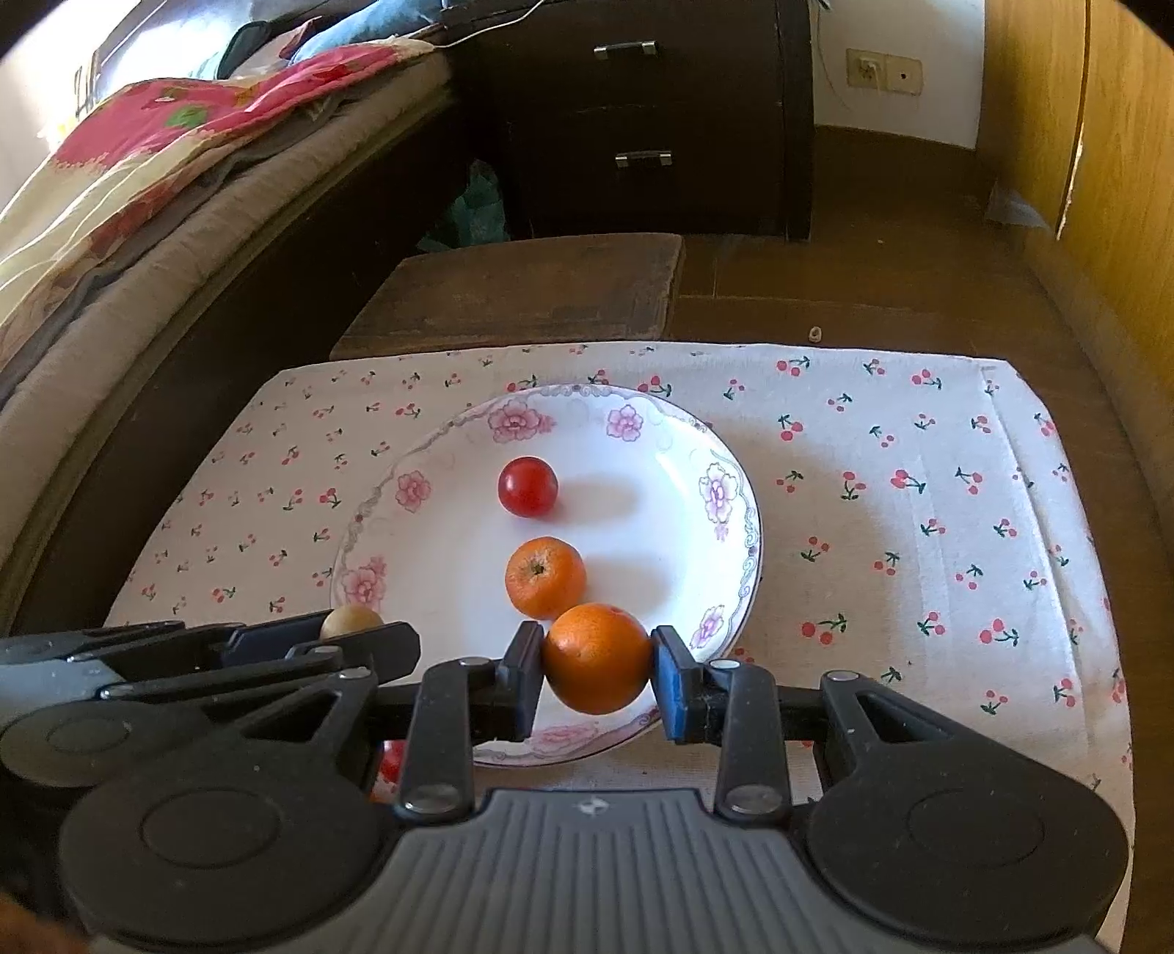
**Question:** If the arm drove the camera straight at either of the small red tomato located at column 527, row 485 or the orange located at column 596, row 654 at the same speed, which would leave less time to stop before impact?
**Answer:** the orange

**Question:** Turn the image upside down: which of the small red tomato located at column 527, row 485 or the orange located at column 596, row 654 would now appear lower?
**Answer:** the small red tomato

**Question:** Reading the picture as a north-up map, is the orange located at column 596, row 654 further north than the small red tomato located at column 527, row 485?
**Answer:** no

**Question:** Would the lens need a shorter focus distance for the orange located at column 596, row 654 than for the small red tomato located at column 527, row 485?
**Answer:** yes

